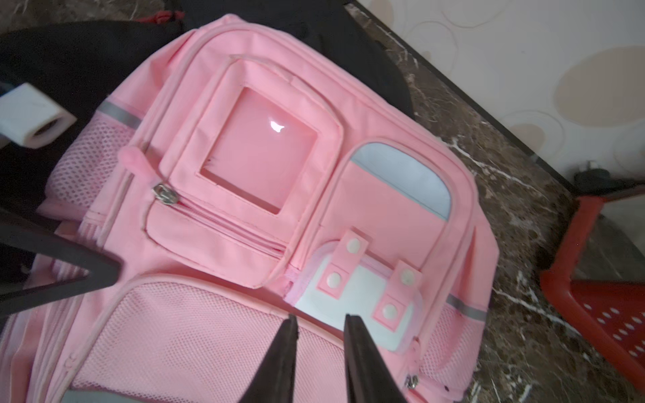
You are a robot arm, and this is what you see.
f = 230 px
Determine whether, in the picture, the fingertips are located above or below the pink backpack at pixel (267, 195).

below

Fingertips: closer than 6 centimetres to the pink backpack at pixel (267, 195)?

no

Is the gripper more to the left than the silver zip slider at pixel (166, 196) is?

no

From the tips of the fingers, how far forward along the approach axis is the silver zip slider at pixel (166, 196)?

approx. 3.2 inches

